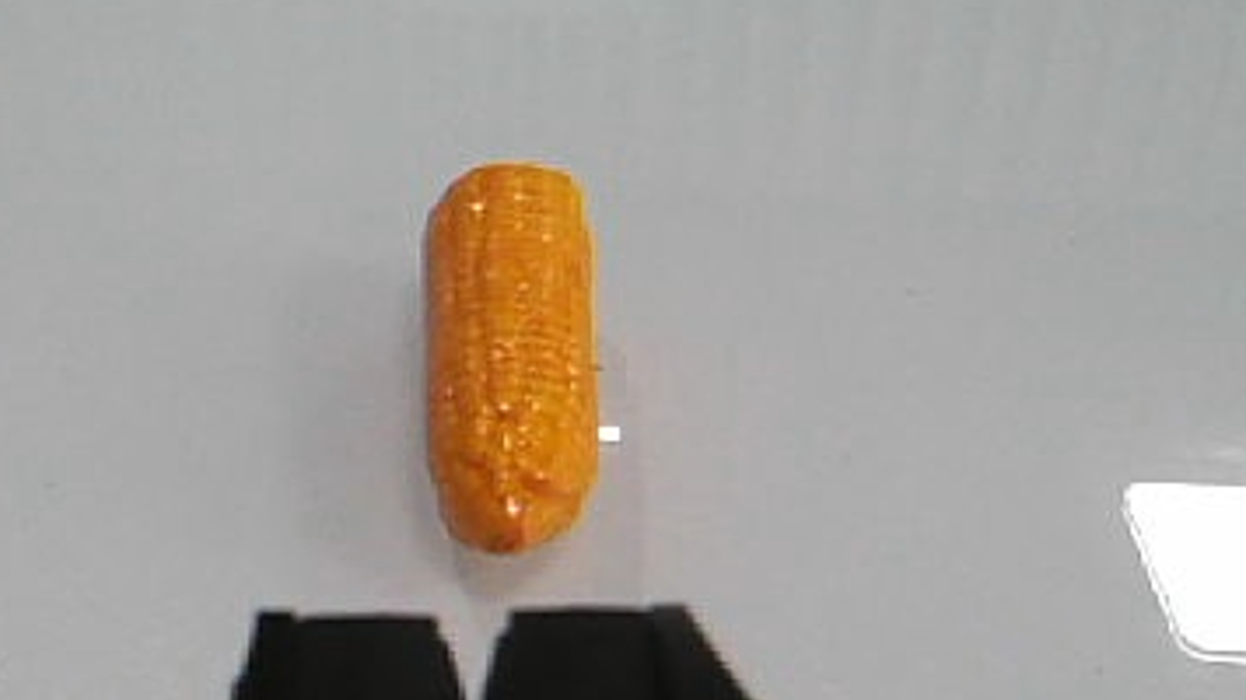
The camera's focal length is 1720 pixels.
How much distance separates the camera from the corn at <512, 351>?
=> 15.3 inches
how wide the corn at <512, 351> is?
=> 1.6 inches
